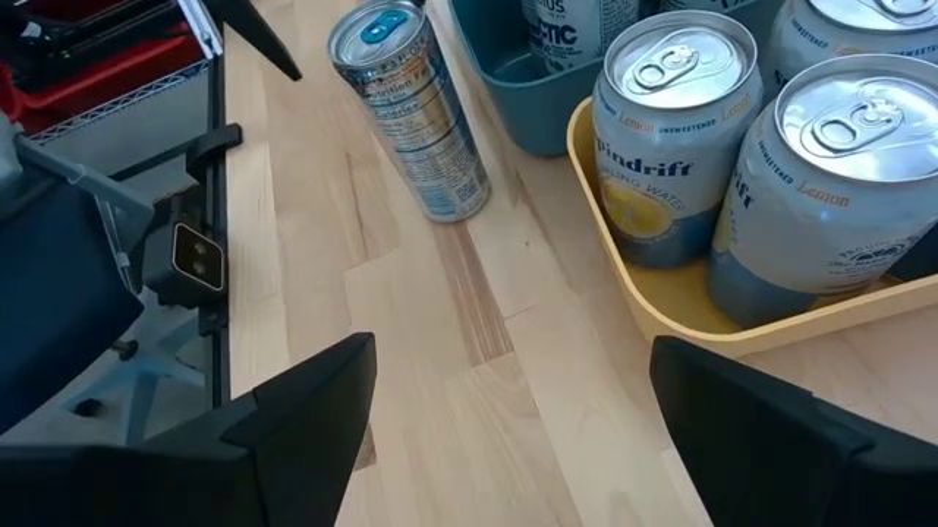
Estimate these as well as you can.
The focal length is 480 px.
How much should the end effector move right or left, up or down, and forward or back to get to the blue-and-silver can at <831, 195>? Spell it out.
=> Four inches to the right, one inch up, two inches forward
